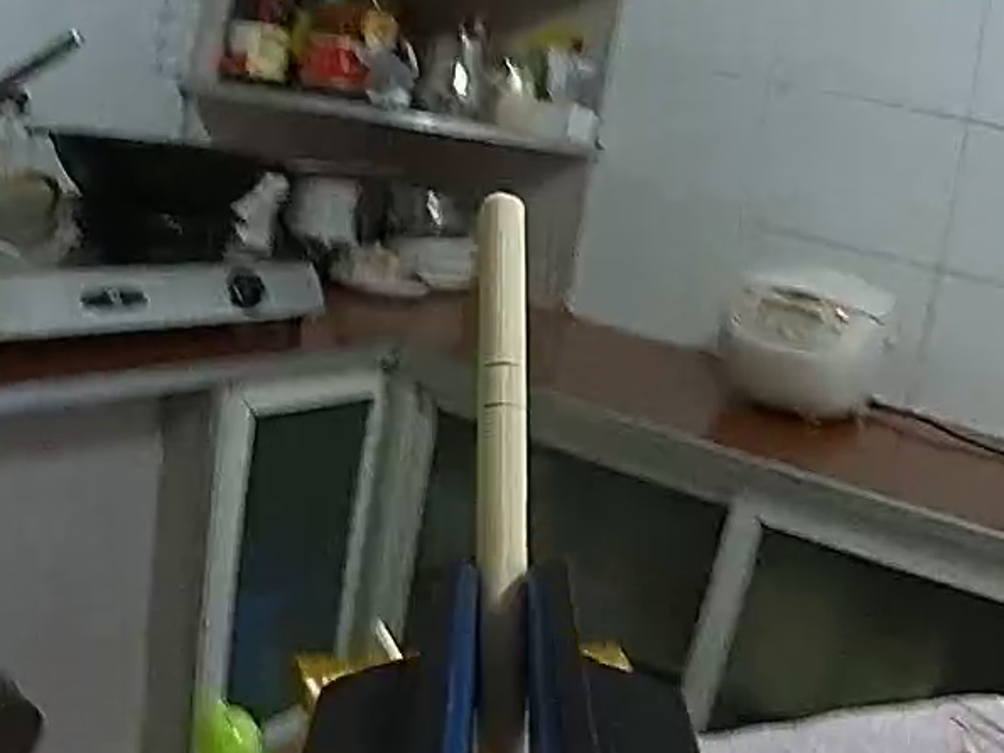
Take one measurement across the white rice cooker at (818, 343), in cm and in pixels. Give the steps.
Actual size ≈ 22.4 cm
Edges: (727, 313), (879, 364)
Apparent size = √((879 - 727)² + (364 - 313)²) = 160 px
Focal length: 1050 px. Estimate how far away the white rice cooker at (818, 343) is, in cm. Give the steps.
Depth = focal length · actual size / apparent size = 1050 · 22.4 / 160 = 147.0 cm
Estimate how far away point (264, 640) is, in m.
1.371
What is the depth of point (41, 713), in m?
1.127
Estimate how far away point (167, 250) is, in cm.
128.4
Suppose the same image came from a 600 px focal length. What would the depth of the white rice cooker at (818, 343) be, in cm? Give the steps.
Depth = focal length · actual size / apparent size = 600 · 22.4 / 160 = 84.0 cm
